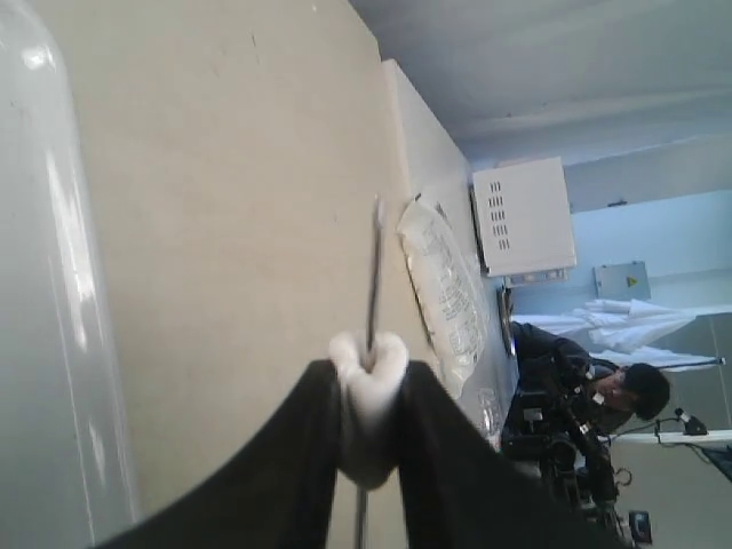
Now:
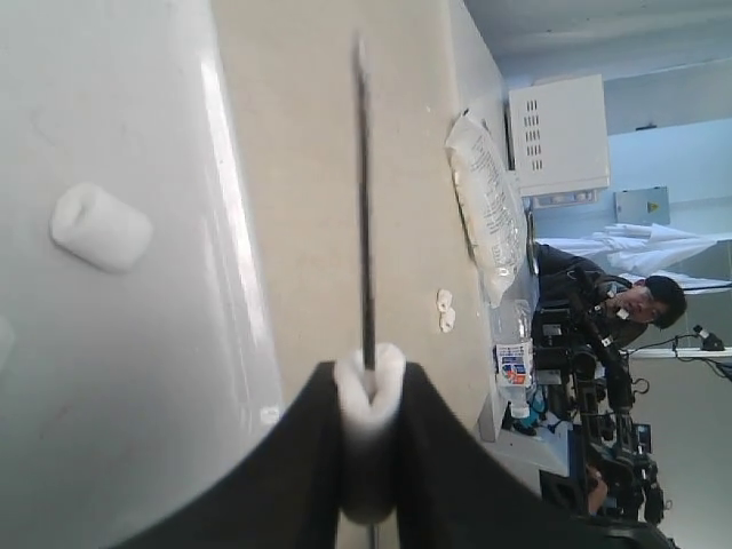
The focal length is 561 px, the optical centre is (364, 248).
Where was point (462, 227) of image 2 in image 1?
[419, 313]
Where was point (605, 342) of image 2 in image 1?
[583, 429]
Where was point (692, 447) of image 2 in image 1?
[690, 534]
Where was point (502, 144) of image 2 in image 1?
[468, 225]
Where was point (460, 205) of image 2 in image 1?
[415, 291]
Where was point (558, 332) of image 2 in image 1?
[539, 417]
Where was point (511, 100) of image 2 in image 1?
[475, 181]
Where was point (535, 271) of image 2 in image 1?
[512, 352]
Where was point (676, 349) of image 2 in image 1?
[658, 434]
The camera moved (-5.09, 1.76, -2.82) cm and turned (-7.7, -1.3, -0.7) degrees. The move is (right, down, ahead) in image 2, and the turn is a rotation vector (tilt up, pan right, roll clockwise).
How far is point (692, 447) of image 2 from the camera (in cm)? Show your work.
Same point in image 1: (690, 534)
Lens distortion: small
Without the rotation = (690, 534) rotated by (7.7, 1.3, 0.7) degrees = (685, 451)
Shift in x = 685 − 692 = -7 px, too small to triangulate
Depth by eye ≈ 381.8 cm
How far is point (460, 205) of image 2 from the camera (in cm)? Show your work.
Same point in image 1: (415, 291)
Lens distortion: small
Without the rotation = (415, 291) rotated by (7.7, 1.3, 0.7) degrees = (428, 216)
Shift in x = 428 − 460 = -32 px
Pixels from centre = 428 − 364 = 64 px
Depth = (focal length × move right − pixels from centre × move ahead) / shift = (561 × (-5.09) − 64 × (-2.82)) / (-32) = (-2855.49 − (-180.48)) / (-32) = -2675.01 / (-32) = 83.6 cm
